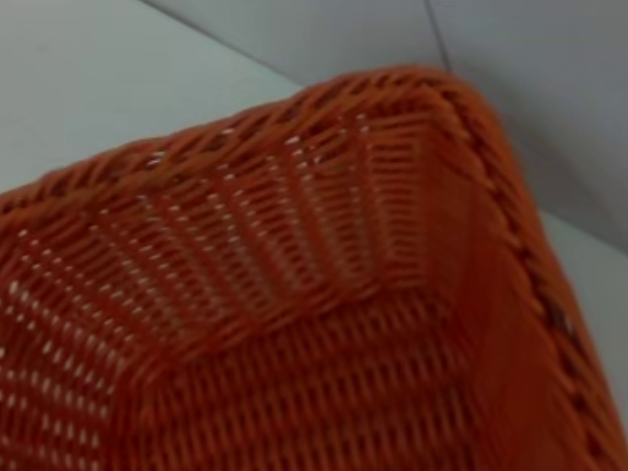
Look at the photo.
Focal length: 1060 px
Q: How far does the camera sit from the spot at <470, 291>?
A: 14.5 in
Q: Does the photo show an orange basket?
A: Yep
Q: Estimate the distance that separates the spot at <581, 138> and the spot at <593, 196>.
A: 1.3 in
